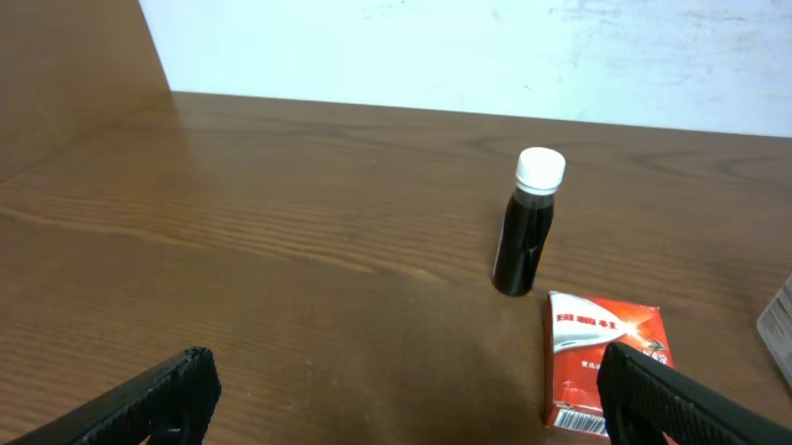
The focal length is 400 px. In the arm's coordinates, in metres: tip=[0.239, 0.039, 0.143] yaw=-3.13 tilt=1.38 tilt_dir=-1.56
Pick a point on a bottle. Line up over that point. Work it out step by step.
Bottle: pixel (540, 165)
Spot straight below the gripper: below the image
Error right in the image ≈ 0.088 m
Error up in the image ≈ 0.168 m
Image right, in the arm's axes = (cos(yaw), sin(yaw)) = (cos(-3.13), sin(-3.13)) = (-1.000, -0.012)
Image up, in the arm's axes = (-sin(yaw), cos(yaw)) = (0.012, -1.000)
Move = error right * image right + error up * image up = 0.088 * (-1.000, -0.012) + 0.168 * (0.012, -1.000) = (-0.086, -0.169) m
Goal = tip + move = (0.239, 0.039) + (-0.086, -0.169) = (0.153, -0.130) m
Distance to move = sqrt((-0.086)^2 + (-0.169)^2) = 0.190 m
Lined up already (within 0.02 m)? 0.190 >= 0.02, so no
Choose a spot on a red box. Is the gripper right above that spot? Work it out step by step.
Red box: pixel (589, 322)
Spot straight below the gripper: below the image
Error right in the image ≈ 0.123 m
Error up in the image ≈ 0.112 m
Image right, in the arm's axes = (cos(yaw), sin(yaw)) = (cos(-3.13), sin(-3.13)) = (-1.000, -0.012)
Image up, in the arm's axes = (-sin(yaw), cos(yaw)) = (0.012, -1.000)
Move = error right * image right + error up * image up = 0.123 * (-1.000, -0.012) + 0.112 * (0.012, -1.000) = (-0.122, -0.113) m
Goal = tip + move = (0.239, 0.039) + (-0.122, -0.113) = (0.117, -0.074) m
Distance to move = sqrt((-0.122)^2 + (-0.113)^2) = 0.166 m
Lined up (within 0.02 m)? 0.166 >= 0.02, so no
